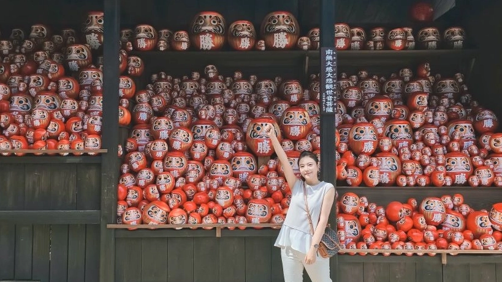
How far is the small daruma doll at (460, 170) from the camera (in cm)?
386.7
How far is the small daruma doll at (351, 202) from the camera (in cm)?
366.0
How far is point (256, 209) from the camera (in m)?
3.566
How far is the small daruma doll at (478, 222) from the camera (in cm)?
358.0
